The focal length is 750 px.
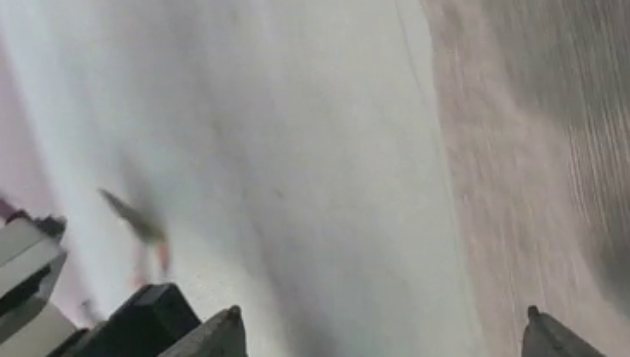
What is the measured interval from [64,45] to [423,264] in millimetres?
398

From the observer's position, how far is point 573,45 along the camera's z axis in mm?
138

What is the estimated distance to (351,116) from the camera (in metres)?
0.261

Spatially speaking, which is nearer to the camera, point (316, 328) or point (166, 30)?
point (316, 328)

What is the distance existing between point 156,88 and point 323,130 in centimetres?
17.3

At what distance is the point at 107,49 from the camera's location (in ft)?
1.556

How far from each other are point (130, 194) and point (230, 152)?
0.205m

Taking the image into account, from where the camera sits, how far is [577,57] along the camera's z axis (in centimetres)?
13.8

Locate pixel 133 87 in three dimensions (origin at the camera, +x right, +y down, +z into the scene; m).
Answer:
(-0.105, -0.053, 0.459)

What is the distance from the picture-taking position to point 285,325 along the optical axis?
376 millimetres

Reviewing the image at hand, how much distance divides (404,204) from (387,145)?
0.020 m

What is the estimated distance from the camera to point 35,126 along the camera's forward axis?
771 millimetres

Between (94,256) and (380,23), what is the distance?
1.915ft

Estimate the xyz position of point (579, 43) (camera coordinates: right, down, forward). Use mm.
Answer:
(49, -25, 137)

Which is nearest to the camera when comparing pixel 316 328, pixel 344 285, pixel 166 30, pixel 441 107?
pixel 441 107

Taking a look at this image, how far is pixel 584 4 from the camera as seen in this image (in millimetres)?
133

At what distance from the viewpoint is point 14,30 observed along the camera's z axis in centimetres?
69.3

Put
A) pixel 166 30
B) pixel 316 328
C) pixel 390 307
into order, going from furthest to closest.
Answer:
1. pixel 166 30
2. pixel 316 328
3. pixel 390 307

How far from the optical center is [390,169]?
0.249 m

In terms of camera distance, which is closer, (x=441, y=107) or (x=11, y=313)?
(x=441, y=107)

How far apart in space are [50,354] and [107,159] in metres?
0.270

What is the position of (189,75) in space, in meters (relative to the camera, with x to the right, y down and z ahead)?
(-0.060, -0.050, 0.378)

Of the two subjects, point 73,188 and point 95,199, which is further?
point 73,188
